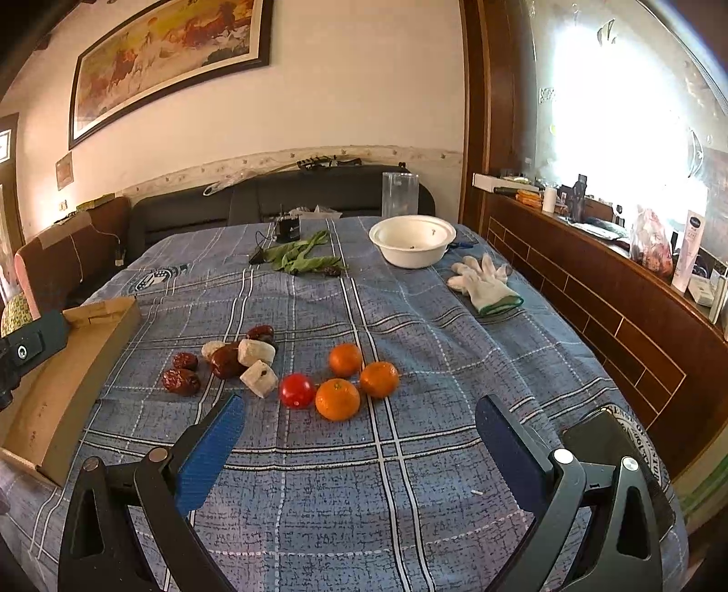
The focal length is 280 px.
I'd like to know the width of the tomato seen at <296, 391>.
About 3.1 cm
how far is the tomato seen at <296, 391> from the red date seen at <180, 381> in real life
About 11.8 cm
